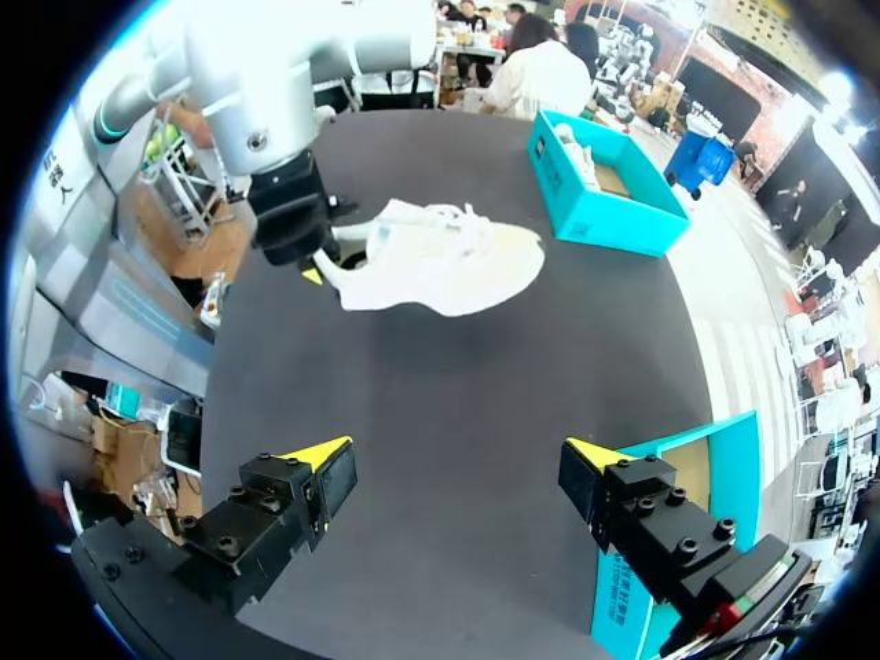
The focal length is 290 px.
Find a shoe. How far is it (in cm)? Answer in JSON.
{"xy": [440, 259], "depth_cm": 31.1}
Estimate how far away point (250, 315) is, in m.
0.414
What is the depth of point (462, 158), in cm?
61.9
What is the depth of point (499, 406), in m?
0.403
